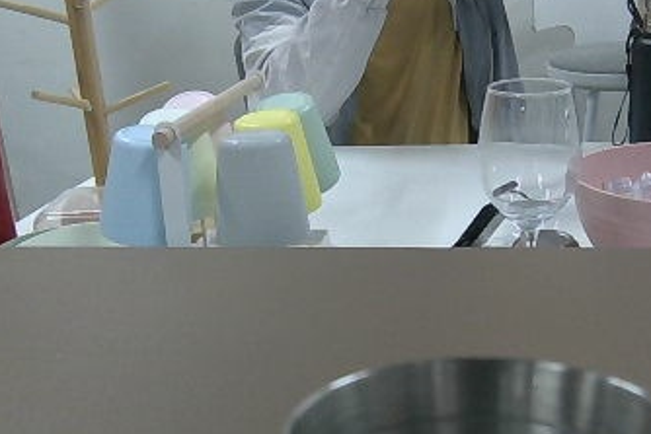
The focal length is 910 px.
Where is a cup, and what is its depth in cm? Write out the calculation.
Position in the image: (264, 211)
Edges: (217, 187), (303, 187)
Apparent size = 303 - 217 = 86 px
Physical size ≈ 6.5 cm
Depth = focal length · physical size / apparent size = 910 · 6.5 / 86 = 68.8 cm
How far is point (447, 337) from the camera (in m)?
0.482
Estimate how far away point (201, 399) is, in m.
0.432
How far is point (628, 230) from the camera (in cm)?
72.0
